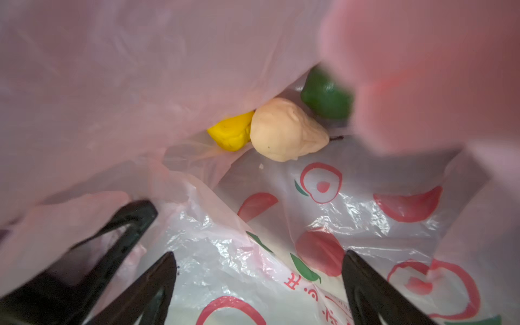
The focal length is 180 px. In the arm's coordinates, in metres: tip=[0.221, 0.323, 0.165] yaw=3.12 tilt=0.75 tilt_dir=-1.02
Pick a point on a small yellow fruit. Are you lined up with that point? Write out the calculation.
Small yellow fruit: at (230, 132)
Where the gripper would land, going straight down: (308, 217)
Offset right in the image ~ -0.077 m
Offset up in the image ~ 0.096 m
Image right, in the arm's axes = (cos(yaw), sin(yaw)) = (cos(3.12), sin(3.12)) = (-1.000, 0.022)
Image up, in the arm's axes = (-sin(yaw), cos(yaw)) = (-0.022, -1.000)
Move = offset right * image right + offset up * image up = -0.077 * (-1.000, 0.022) + 0.096 * (-0.022, -1.000) = (0.075, -0.098) m
Goal = tip + move = (0.221, 0.323) + (0.075, -0.098) = (0.296, 0.225) m
Distance to move = sqrt(0.075**2 + (-0.098)**2) = 0.123 m
Lined up (within 0.02 m)? 0.123 >= 0.02, so no
